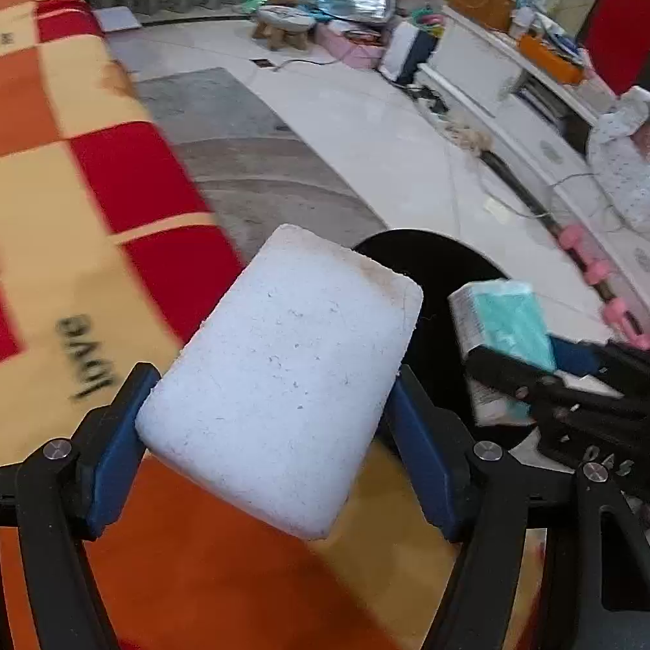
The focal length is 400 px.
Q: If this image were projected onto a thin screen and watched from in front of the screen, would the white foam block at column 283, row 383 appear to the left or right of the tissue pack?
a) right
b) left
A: b)
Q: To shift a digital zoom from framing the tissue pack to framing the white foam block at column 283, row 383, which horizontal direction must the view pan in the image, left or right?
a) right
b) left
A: b)
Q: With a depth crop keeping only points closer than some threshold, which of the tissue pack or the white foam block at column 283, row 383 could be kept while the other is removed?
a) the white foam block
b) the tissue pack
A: a)
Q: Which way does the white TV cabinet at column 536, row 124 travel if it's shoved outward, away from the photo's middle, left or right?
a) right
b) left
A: a)
